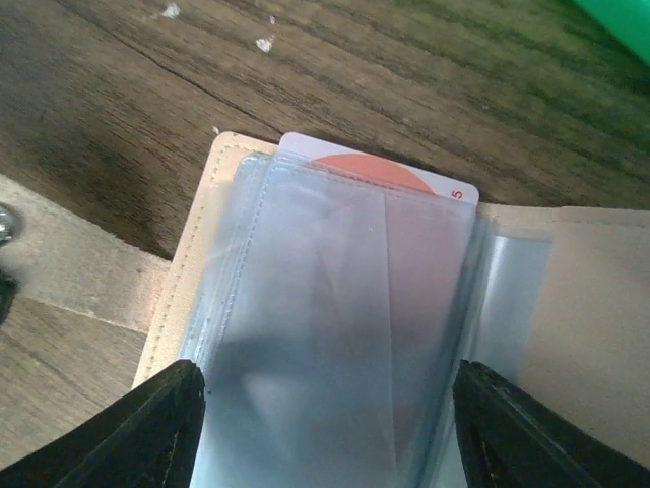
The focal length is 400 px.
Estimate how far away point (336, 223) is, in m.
0.10
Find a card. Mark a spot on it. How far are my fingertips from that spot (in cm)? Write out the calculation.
Where the fingertips would meet: pixel (329, 387), depth ~ 9.5 cm
Card: pixel (326, 153), depth ~ 10.4 cm
Forward = object depth - fingertip depth = 10.4 - 9.5 = 0.9 cm
Right of the fingertips ~ -0.1 cm
Down from the fingertips ~ -5.8 cm
Total distance = sqrt(forward**2 + right**2 + down**2) = sqrt(0.9**2 + (-0.1)**2 + (-5.8)**2) = 5.9 cm
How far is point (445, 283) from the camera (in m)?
0.10
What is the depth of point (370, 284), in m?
0.10
